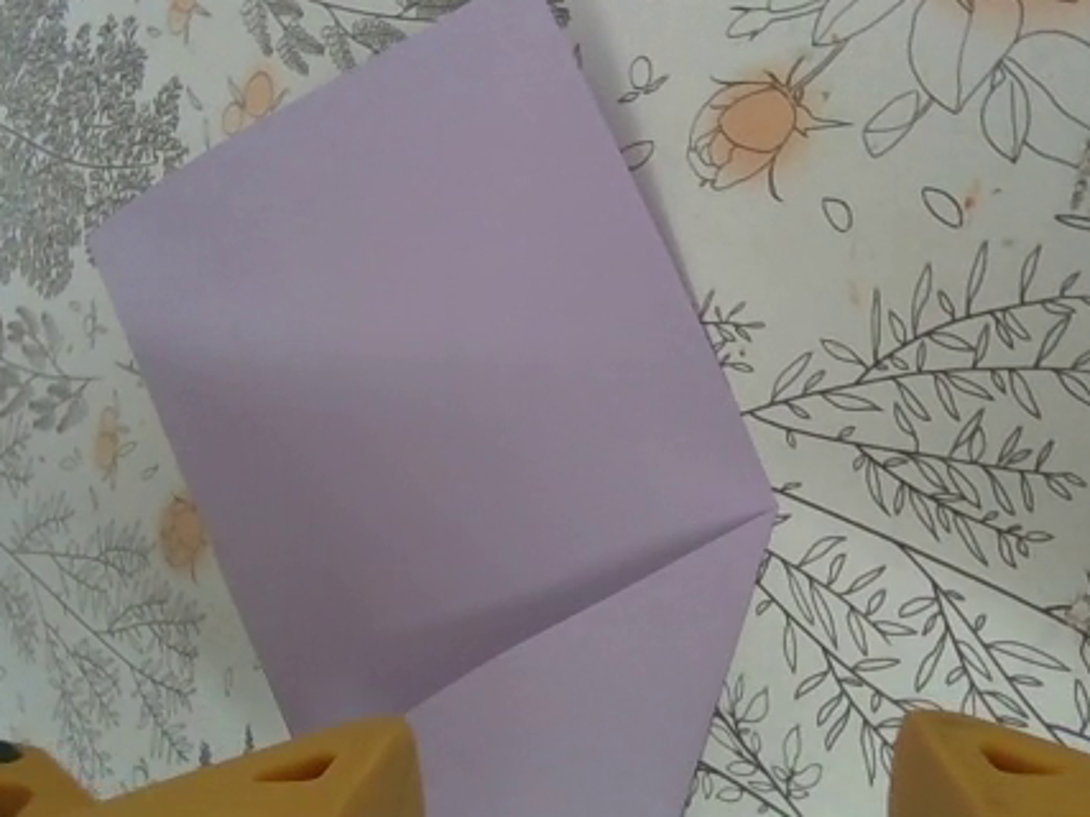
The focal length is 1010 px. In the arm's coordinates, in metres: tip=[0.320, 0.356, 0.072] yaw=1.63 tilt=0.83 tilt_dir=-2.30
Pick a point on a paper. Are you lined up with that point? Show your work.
Paper: pixel (445, 427)
Spot straight below the gripper: (902, 677)
Offset right in the image ≈ -0.083 m
Offset up in the image ≈ 0.037 m
Image right, in the arm's axes = (cos(yaw), sin(yaw)) = (cos(1.63), sin(1.63)) = (-0.059, 0.998)
Image up, in the arm's axes = (-sin(yaw), cos(yaw)) = (-0.998, -0.059)
Move = offset right × image right + offset up × image up = -0.083 × (-0.059, 0.998) + 0.037 × (-0.998, -0.059) = (-0.032, -0.085) m
New position = tip + move = (0.320, 0.356) + (-0.032, -0.085) = (0.288, 0.271) m
Distance to move = √((-0.032)² + (-0.085)²) = 0.091 m
Lined up (within 0.02 m)? 0.091 ≥ 0.02, so no
